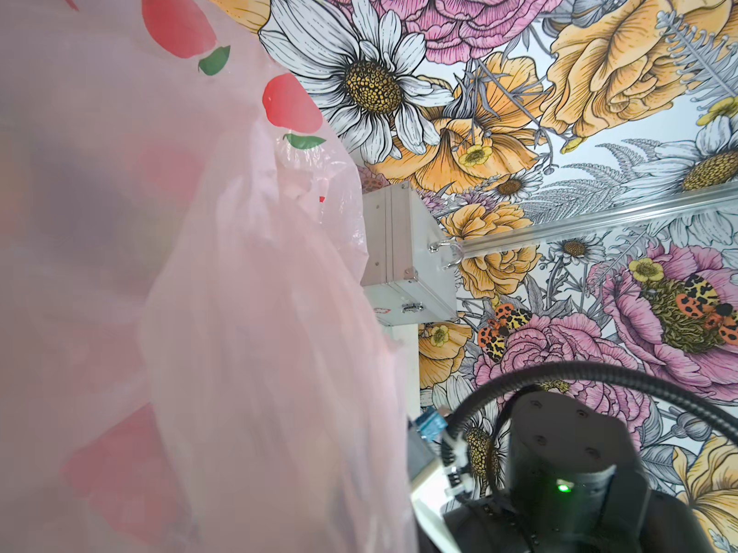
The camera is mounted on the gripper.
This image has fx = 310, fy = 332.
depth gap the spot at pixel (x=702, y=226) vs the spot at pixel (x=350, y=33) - 27 centimeters.
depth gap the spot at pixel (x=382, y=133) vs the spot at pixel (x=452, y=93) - 8 centimeters.
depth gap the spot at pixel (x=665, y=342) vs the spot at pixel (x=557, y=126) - 11 centimeters.
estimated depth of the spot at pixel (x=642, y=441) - 65 centimeters.
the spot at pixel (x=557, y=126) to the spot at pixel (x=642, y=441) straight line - 62 centimeters.
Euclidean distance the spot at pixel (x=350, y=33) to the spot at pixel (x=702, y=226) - 87 centimeters.
